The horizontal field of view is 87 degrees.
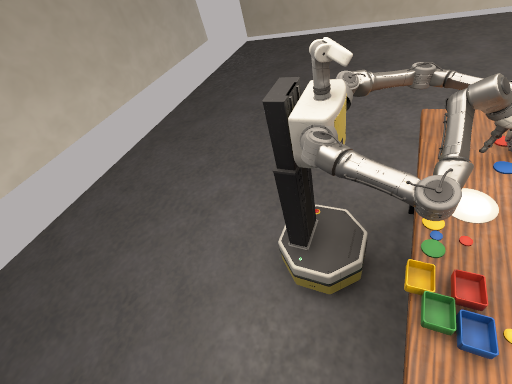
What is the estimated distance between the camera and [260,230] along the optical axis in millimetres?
2210

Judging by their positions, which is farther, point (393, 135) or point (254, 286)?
point (393, 135)

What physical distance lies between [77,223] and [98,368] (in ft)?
5.215

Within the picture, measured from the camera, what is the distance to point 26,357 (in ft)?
6.209

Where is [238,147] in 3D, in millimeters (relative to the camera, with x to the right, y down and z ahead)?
(-203, -515, 3118)

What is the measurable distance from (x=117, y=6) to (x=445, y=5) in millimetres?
5441

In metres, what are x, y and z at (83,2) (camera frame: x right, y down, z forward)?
(-2.598, -2.854, 4.056)

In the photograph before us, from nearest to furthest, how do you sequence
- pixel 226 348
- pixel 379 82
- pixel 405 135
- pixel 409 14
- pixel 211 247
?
1. pixel 379 82
2. pixel 226 348
3. pixel 211 247
4. pixel 405 135
5. pixel 409 14

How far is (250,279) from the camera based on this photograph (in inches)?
75.80

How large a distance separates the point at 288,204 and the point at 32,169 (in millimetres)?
4066

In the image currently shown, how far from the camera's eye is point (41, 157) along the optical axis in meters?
3.854

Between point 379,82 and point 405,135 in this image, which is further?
point 405,135

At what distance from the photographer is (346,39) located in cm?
468.4

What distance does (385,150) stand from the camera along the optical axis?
253.8cm

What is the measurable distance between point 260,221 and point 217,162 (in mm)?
1041

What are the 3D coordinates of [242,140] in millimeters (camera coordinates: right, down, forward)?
(-160, -612, 3201)

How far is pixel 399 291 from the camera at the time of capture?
164.8cm

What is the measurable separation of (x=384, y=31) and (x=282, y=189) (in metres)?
4.643

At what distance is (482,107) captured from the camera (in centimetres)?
76.5

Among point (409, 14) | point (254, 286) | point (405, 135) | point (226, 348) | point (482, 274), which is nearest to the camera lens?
point (482, 274)

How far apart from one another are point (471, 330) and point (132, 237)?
2452mm

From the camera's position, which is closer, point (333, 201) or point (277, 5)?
point (333, 201)

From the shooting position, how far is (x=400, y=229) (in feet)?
6.351
